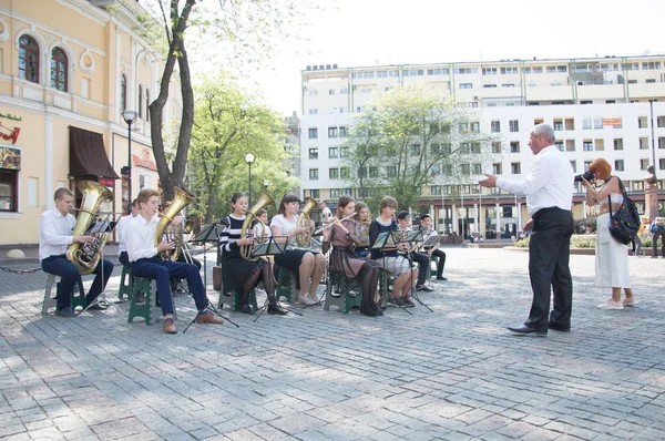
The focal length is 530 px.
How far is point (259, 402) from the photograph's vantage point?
3.74m

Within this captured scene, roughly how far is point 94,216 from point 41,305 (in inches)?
88.2

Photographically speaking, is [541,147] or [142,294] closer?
[541,147]

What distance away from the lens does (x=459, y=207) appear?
65.6m

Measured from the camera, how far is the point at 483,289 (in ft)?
34.7

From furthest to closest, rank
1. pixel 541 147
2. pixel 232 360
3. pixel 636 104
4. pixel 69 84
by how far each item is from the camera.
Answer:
pixel 636 104 → pixel 69 84 → pixel 541 147 → pixel 232 360

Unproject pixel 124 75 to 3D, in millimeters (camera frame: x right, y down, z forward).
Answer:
(-11481, -7990, 29203)

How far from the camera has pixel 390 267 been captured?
7.96 metres

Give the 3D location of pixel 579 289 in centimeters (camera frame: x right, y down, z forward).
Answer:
(472, 133, 1012)

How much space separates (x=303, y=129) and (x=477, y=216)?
2663cm

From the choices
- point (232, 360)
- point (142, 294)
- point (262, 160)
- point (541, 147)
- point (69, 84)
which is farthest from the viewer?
point (262, 160)

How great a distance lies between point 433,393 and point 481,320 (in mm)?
3285

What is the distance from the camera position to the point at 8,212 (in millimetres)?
22859

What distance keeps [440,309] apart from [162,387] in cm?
487

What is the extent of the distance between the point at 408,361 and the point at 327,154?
229 ft

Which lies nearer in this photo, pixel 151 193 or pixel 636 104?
pixel 151 193

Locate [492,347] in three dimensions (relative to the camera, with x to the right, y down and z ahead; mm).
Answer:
(1625, 1288, 5363)

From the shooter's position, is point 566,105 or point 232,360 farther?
point 566,105

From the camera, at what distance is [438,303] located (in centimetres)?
871

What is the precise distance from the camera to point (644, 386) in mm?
3982

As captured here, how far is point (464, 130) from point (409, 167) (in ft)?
20.2

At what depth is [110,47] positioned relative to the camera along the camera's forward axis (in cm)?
2739

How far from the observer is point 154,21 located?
49.6ft
